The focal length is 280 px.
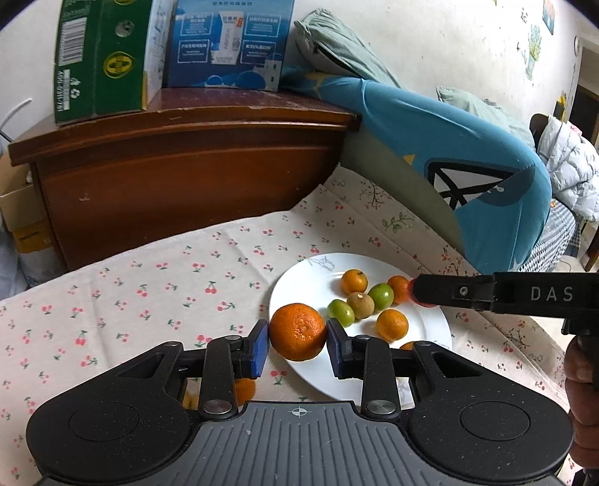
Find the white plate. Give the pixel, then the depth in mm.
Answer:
(296,278), 315 mm

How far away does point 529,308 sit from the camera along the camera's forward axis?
8.7 cm

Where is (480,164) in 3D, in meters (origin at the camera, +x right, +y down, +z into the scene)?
(0.199, -0.104, 0.250)

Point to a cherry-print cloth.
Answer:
(149, 291)

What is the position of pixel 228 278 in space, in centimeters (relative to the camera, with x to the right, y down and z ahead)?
(-8.1, 2.3, 31.0)

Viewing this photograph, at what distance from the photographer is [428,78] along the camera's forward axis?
82.6 cm

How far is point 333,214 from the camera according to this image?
41.2 cm

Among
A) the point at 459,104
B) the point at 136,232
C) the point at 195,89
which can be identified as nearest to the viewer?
the point at 136,232

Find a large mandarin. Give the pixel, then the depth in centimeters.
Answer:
(297, 330), 13.8 centimeters

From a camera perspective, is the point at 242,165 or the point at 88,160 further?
the point at 242,165

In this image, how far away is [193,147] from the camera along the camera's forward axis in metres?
0.314

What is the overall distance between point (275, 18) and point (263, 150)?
30.8 cm

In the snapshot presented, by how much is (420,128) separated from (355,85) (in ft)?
0.525

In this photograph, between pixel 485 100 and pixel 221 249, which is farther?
pixel 485 100

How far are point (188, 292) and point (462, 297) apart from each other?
25.6 centimetres

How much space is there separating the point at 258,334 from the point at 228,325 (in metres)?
0.150

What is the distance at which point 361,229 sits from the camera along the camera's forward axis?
1.270ft

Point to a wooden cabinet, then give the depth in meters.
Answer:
(179, 176), 0.328 meters

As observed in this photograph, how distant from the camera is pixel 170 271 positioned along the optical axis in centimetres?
29.6

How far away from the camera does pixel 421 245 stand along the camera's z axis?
0.333 m

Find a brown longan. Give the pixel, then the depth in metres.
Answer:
[361,305], 0.281 metres

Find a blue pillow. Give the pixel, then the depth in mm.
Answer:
(467, 168), 266 mm

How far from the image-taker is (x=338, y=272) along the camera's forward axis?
0.342 metres
